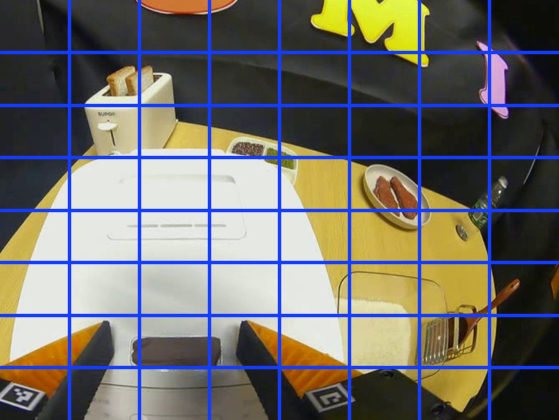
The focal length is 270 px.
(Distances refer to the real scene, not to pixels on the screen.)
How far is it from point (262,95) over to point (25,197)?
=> Approximately 0.755 m.
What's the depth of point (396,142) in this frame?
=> Point (396,142) sits about 0.739 m away.
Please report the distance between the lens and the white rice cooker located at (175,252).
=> Close to 0.162 m.
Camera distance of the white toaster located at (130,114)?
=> Approximately 0.338 m.
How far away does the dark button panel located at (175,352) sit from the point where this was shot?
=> 0.119 m.
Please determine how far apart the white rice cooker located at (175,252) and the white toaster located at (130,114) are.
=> Close to 0.308 m.
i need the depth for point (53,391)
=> 0.048 m or so.
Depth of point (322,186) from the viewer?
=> It's about 0.542 m away.
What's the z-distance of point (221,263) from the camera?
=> The depth is 0.167 m.
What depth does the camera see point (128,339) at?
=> Roughly 0.115 m from the viewpoint.
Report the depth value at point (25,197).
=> Around 0.504 m.
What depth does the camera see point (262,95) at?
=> Looks like 0.640 m.
